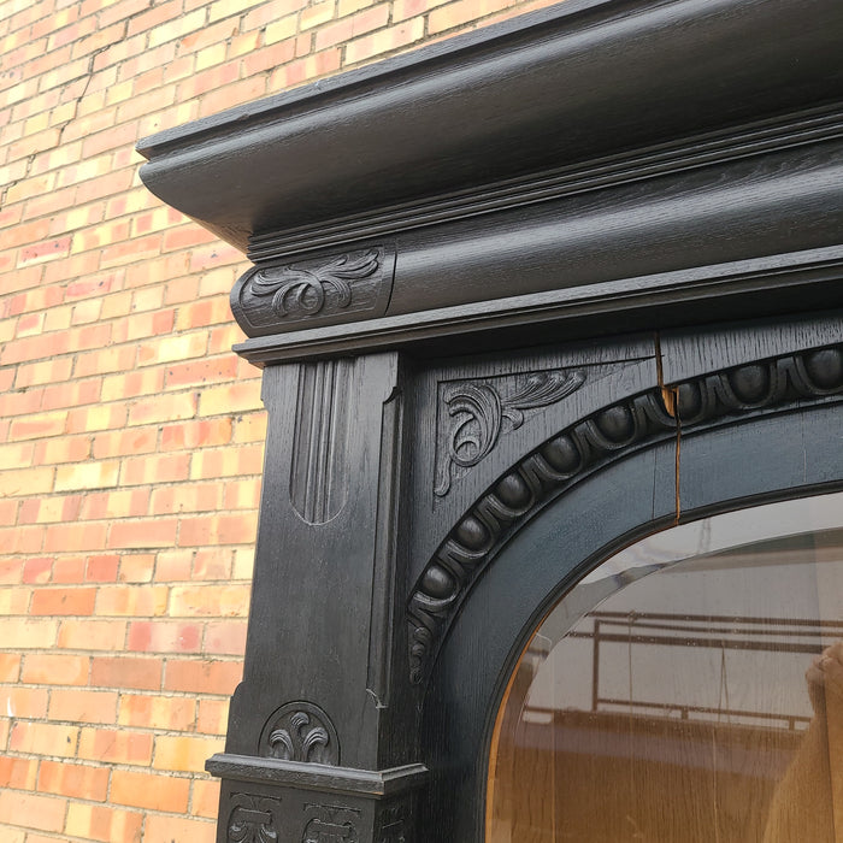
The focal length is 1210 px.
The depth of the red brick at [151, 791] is 305 cm.
